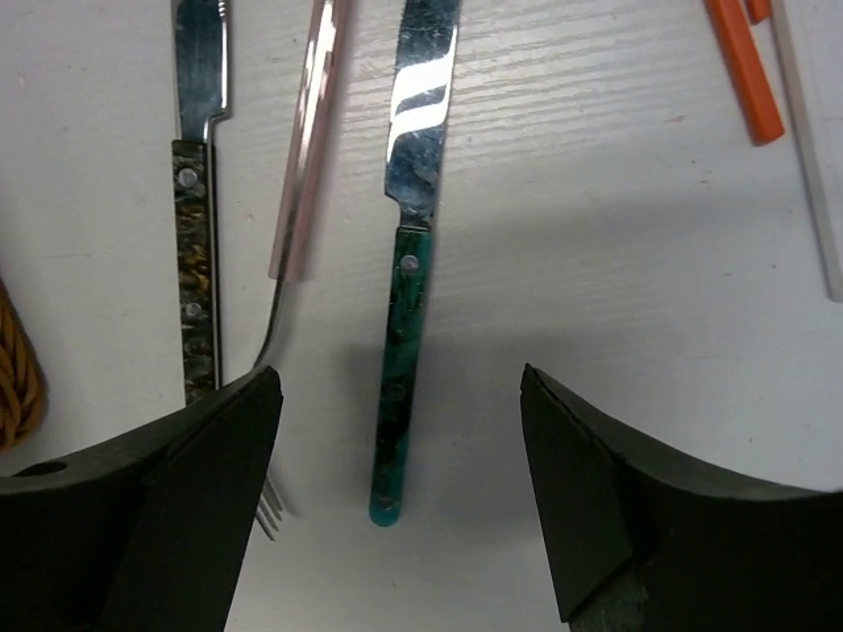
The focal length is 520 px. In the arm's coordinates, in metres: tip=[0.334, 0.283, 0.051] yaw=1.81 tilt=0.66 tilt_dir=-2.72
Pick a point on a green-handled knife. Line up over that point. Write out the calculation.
Green-handled knife: at (402, 329)
Where the gripper would land: (416, 350)
Gap right in the picture ~ -0.004 m
Gap up in the picture ~ 0.007 m
Picture right, in the arm's axes = (cos(yaw), sin(yaw)) = (cos(1.81), sin(1.81)) = (-0.237, 0.972)
Picture up, in the arm's axes = (-sin(yaw), cos(yaw)) = (-0.972, -0.237)
Move = gap right * picture right + gap up * picture up = -0.004 * (-0.237, 0.972) + 0.007 * (-0.972, -0.237) = (-0.006, -0.006) m
New position = tip + move = (0.334, 0.283) + (-0.006, -0.006) = (0.328, 0.277) m
Length of the move = sqrt((-0.006)**2 + (-0.006)**2) = 0.008 m
Lined up before the move (within 0.02 m)? 0.008 < 0.02, so yes
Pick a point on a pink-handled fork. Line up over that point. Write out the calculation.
Pink-handled fork: at (304, 158)
Where the gripper would land: (416, 350)
Gap right in the picture ~ -0.038 m
Gap up in the picture ~ 0.064 m
Picture right, in the arm's axes = (cos(yaw), sin(yaw)) = (cos(1.81), sin(1.81)) = (-0.237, 0.972)
Picture up, in the arm's axes = (-sin(yaw), cos(yaw)) = (-0.972, -0.237)
Move = gap right * picture right + gap up * picture up = -0.038 * (-0.237, 0.972) + 0.064 * (-0.972, -0.237) = (-0.053, -0.052) m
New position = tip + move = (0.334, 0.283) + (-0.053, -0.052) = (0.281, 0.231) m
Length of the move = sqrt((-0.053)**2 + (-0.052)**2) = 0.074 m
Lined up before the move (within 0.02 m)? 0.074 >= 0.02, so no
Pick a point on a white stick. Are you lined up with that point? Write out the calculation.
White stick: at (810, 158)
Where the gripper would land: (416, 350)
Gap right in the picture ~ 0.120 m
Gap up in the picture ~ 0.065 m
Picture right, in the arm's axes = (cos(yaw), sin(yaw)) = (cos(1.81), sin(1.81)) = (-0.237, 0.972)
Picture up, in the arm's axes = (-sin(yaw), cos(yaw)) = (-0.972, -0.237)
Move = gap right * picture right + gap up * picture up = 0.120 * (-0.237, 0.972) + 0.065 * (-0.972, -0.237) = (-0.092, 0.101) m
New position = tip + move = (0.334, 0.283) + (-0.092, 0.101) = (0.242, 0.384) m
Length of the move = sqrt((-0.092)**2 + 0.101**2) = 0.137 m
Lined up (within 0.02 m)? 0.137 >= 0.02, so no
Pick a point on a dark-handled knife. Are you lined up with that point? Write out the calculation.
Dark-handled knife: at (198, 263)
Where the gripper would land: (416, 350)
Gap right in the picture ~ -0.076 m
Gap up in the picture ~ 0.029 m
Picture right, in the arm's axes = (cos(yaw), sin(yaw)) = (cos(1.81), sin(1.81)) = (-0.237, 0.972)
Picture up, in the arm's axes = (-sin(yaw), cos(yaw)) = (-0.972, -0.237)
Move = gap right * picture right + gap up * picture up = -0.076 * (-0.237, 0.972) + 0.029 * (-0.972, -0.237) = (-0.010, -0.081) m
New position = tip + move = (0.334, 0.283) + (-0.010, -0.081) = (0.324, 0.202) m
Length of the move = sqrt((-0.010)**2 + (-0.081)**2) = 0.082 m
Lined up (within 0.02 m)? 0.082 >= 0.02, so no
